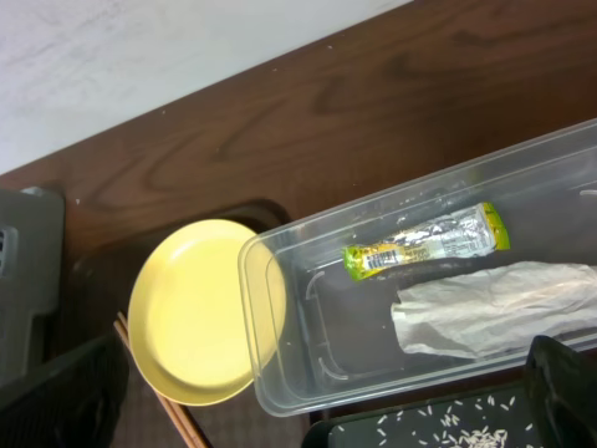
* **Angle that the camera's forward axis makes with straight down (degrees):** 28 deg
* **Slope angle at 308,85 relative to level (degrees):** 0 deg
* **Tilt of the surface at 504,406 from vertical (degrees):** 89 deg
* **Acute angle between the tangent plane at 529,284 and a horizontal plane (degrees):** 4 deg
